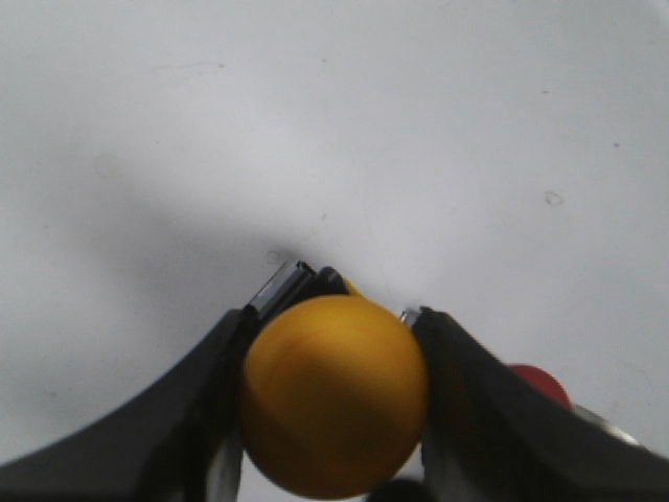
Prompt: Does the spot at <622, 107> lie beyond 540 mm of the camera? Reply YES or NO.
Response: NO.

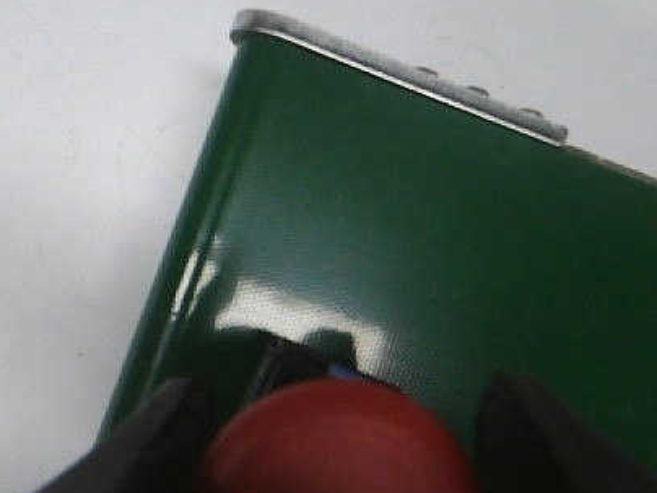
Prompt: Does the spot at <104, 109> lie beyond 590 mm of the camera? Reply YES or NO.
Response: NO.

